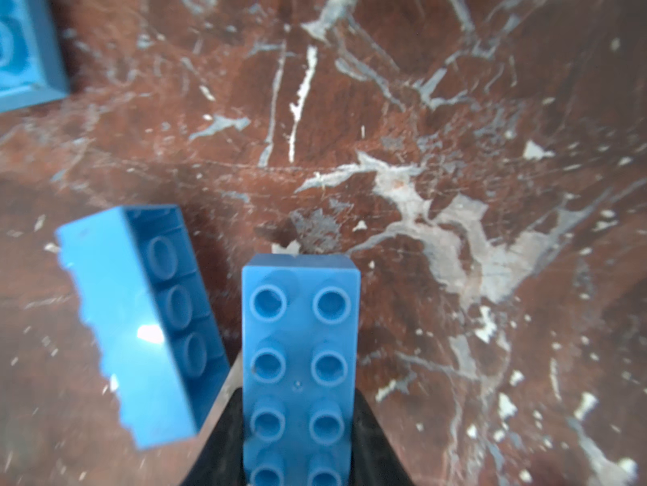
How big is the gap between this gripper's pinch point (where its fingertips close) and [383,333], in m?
0.041

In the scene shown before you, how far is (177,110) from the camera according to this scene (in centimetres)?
9.2

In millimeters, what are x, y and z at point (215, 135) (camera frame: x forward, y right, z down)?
(94, -39, -36)

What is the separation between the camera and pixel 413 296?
0.105m

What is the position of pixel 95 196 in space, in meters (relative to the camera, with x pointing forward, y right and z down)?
(0.094, -0.086, -0.017)

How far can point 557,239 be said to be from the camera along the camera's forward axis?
0.104 metres

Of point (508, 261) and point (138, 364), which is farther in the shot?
point (508, 261)

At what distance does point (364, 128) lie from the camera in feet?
0.315

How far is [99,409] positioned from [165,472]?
0.038 meters

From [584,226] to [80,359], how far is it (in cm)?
19.5

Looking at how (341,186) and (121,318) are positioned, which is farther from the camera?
(341,186)

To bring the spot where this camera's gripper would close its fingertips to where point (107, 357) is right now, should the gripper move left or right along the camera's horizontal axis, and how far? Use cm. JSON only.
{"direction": "left", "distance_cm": 4.9}

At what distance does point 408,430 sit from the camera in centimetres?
11.2

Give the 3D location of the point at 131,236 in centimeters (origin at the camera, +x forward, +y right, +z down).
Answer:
(6.7, -5.1, -0.2)

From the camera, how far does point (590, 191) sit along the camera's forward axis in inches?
4.04

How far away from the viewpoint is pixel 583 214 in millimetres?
104

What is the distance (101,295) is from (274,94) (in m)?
0.079

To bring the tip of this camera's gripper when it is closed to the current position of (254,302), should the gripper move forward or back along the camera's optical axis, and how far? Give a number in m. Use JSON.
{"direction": "back", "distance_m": 0.023}

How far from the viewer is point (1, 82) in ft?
0.267

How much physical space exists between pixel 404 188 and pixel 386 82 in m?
0.034

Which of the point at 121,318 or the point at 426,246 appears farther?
the point at 426,246

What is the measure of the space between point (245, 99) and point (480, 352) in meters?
0.121

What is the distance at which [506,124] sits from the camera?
98 mm

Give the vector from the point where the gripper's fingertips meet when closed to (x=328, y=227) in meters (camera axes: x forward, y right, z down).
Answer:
(0.007, 0.013, -0.056)

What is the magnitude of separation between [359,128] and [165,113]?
0.068m
